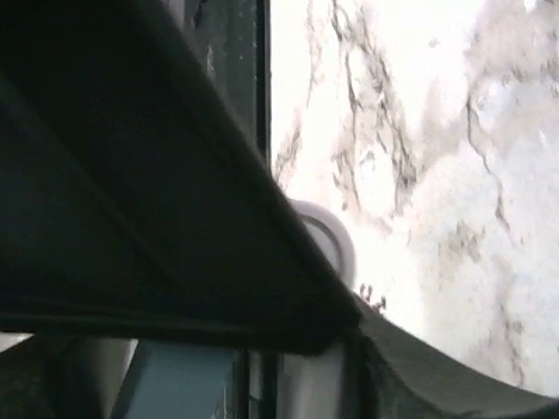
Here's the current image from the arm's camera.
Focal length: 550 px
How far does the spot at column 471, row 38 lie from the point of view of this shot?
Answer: 0.214 metres
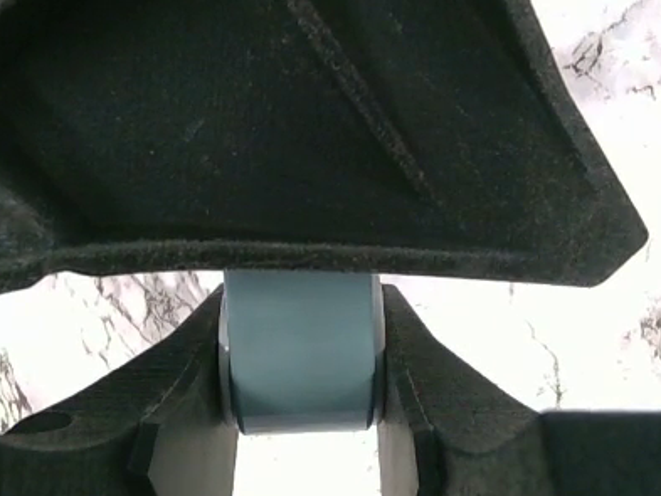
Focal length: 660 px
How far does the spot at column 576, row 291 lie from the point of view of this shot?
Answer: 0.218 metres
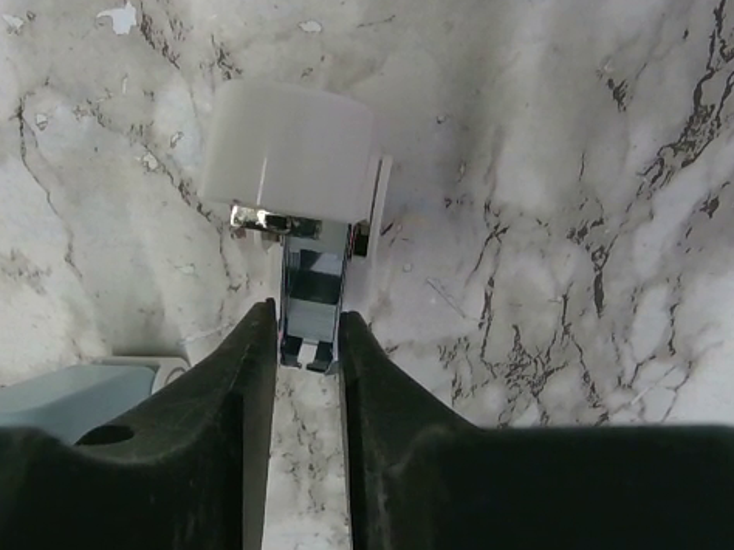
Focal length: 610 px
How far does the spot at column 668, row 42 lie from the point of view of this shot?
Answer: 0.124 metres
